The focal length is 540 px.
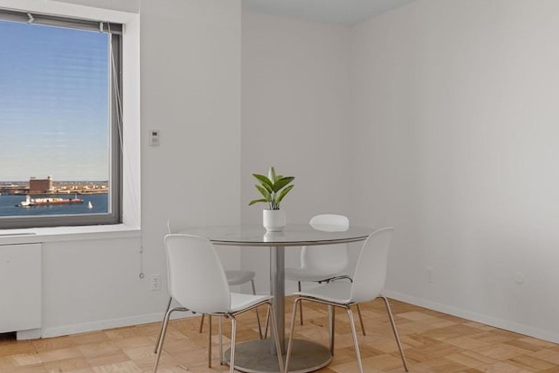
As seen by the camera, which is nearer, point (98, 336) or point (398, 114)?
point (98, 336)

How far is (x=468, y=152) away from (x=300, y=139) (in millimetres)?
1675

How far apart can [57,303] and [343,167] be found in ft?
9.89

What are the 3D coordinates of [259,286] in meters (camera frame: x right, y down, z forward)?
(-0.19, 0.96, 5.18)

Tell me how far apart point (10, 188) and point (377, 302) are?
323cm

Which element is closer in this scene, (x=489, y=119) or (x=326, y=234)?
(x=326, y=234)

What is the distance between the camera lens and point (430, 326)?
13.6 feet

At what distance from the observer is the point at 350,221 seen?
567 cm

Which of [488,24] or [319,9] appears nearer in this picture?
[488,24]

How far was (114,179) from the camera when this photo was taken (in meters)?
4.58

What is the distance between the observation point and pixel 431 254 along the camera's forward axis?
186 inches

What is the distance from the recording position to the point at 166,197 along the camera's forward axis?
4.34m

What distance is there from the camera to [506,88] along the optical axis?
406 centimetres

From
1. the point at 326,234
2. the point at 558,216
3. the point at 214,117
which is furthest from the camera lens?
the point at 214,117

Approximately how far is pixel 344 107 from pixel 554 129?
7.52 feet

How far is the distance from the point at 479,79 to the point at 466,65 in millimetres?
179

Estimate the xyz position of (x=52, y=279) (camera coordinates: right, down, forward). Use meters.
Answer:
(-1.64, 0.67, 3.92)

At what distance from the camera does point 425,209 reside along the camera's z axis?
4.77 m

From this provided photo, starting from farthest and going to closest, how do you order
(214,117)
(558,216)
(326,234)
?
(214,117) → (558,216) → (326,234)

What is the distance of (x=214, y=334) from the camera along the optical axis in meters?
3.93

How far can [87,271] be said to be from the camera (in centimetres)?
404

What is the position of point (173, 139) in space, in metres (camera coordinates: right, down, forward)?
(-0.85, -0.38, 4.38)

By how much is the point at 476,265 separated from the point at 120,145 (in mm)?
3075
